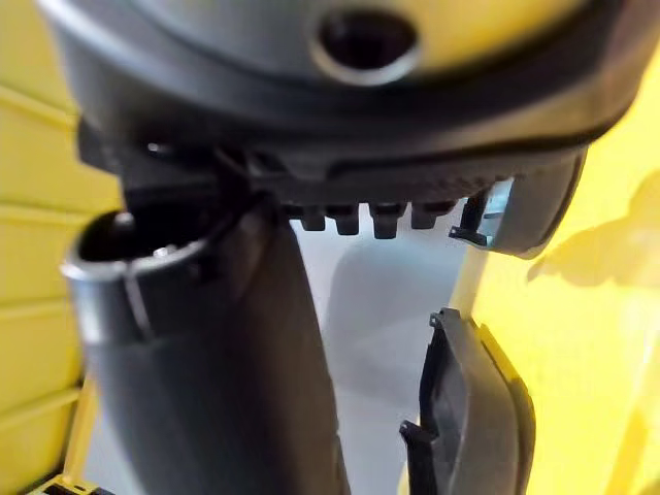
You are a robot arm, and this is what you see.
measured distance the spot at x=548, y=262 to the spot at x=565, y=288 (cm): 3
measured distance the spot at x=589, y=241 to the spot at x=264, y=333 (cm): 19
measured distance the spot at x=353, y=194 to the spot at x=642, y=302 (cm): 14
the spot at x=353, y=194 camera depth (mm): 72
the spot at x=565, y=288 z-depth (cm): 18
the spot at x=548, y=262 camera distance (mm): 206
